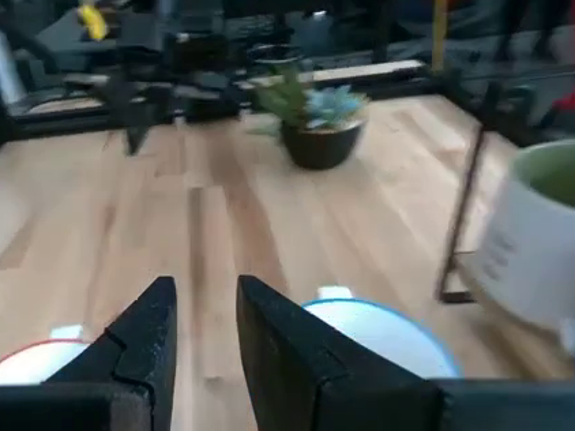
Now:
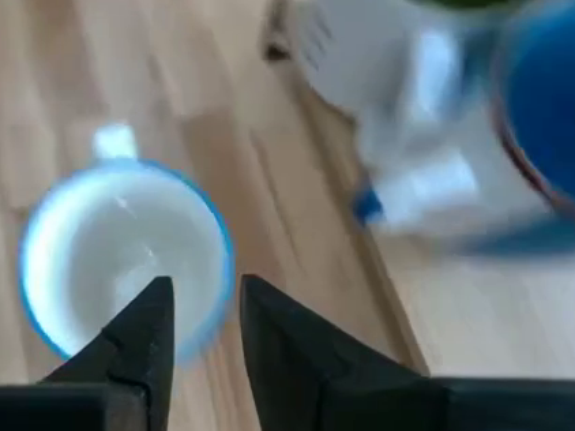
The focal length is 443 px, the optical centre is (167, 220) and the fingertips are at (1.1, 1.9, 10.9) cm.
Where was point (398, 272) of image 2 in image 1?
out of view
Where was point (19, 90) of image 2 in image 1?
[224, 292]
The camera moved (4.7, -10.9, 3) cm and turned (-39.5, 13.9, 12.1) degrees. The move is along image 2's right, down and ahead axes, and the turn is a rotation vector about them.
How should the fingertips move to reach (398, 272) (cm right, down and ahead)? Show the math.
In image 1: out of view, so can't triangulate
Depth by eye ≈ 22.7 cm
Right of the camera = (x − centre x) × depth / focal length = (398 − 167) × 22.7 / 443 = 11.8 cm
Down from the camera = (y − centre y) × depth / focal length = (272 − 220) × 22.7 / 443 = 2.7 cm
From the fingertips = (right, down, depth) − fingertips = (11.8, 2.7, 22.7) − (1.1, 1.9, 10.9) = (10.7, 0.8, 11.8) cm
Is that point where the fingertips would close? no
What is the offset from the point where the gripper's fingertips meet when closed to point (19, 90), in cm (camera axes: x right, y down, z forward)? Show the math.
In image 1: (224, 292)
Lens distortion: small
With the camera's turn undone = (224, 292) rotated by (39.5, -13.9, -12.1) degrees = (91, -41)
Shift in y = -41 − 90 = -131 px
Pixels from centre = -41 − 220 = -261 px
Depth = (focal length × move down − pixels from centre × move ahead) / shift = (443 × (-10.9) − (-261) × 3) / (-131) = (-4828.7 − (-783)) / (-131) = -4045.7 / (-131) = 30.9 cm
Right of the camera = (x − centre x) × depth / focal length = (19 − 167) × 30.9 / 443 = -10.3 cm
Down from the camera = (y − centre y) × depth / focal length = (90 − 220) × 30.9 / 443 = -9.1 cm
From the fingertips = (right, down, depth) − fingertips = (-10.3, -9.1, 30.9) − (1.1, 1.9, 10.9) = (-11.4, -11.0, 20.0) cm
Is that point where the fingertips would close? no
